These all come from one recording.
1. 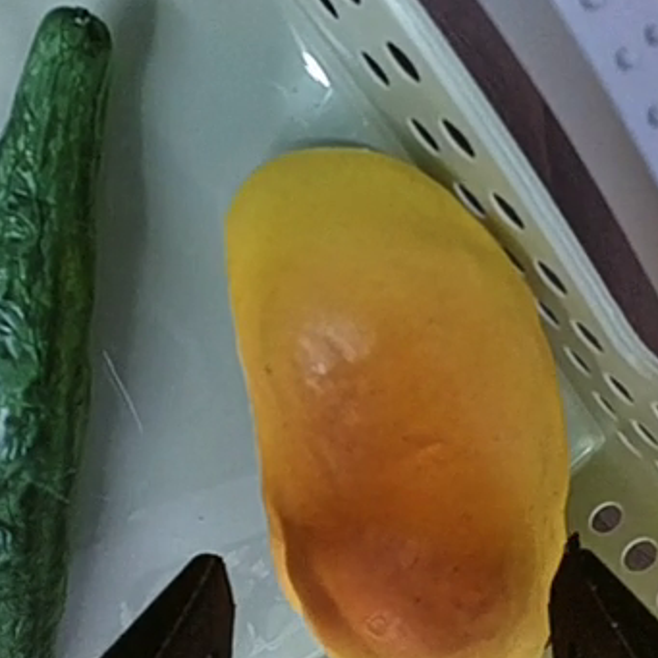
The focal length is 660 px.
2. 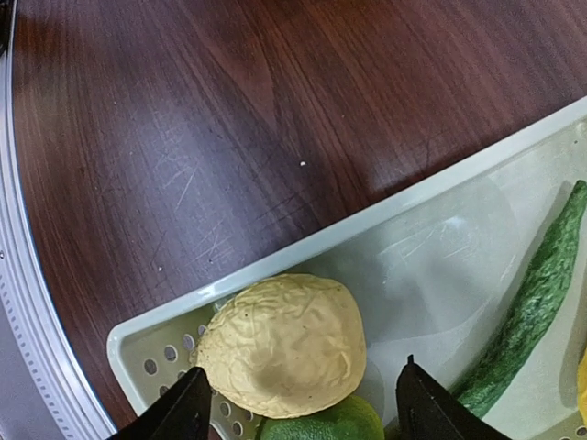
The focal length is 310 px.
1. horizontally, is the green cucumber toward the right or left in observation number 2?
right
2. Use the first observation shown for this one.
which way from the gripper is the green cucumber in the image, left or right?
left
